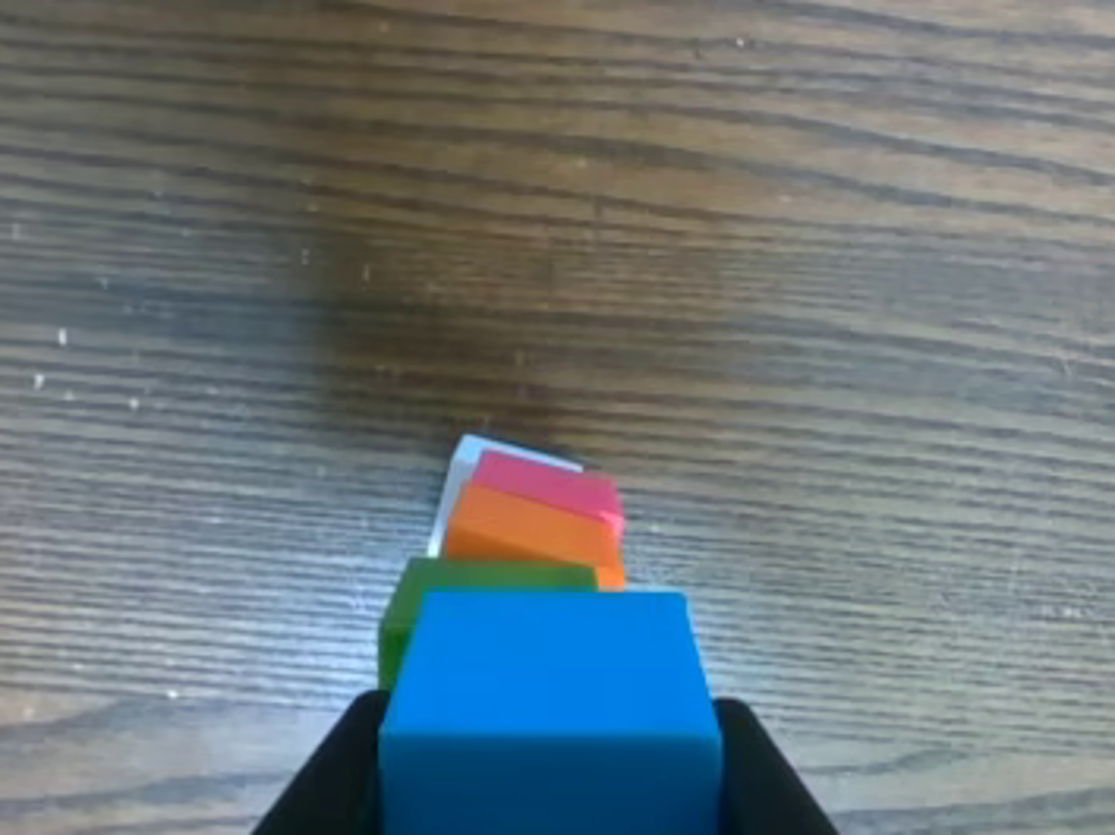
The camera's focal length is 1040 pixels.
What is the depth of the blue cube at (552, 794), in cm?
8.1
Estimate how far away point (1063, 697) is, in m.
0.23
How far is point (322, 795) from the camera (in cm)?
8.0
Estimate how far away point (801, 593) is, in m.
0.22
